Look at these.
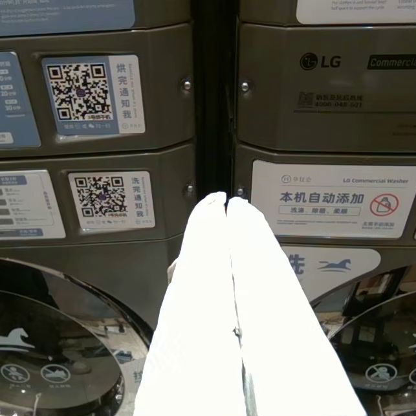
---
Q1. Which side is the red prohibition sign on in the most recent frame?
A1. right

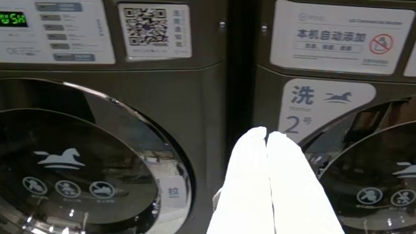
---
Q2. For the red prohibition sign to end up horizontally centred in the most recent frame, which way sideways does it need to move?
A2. left

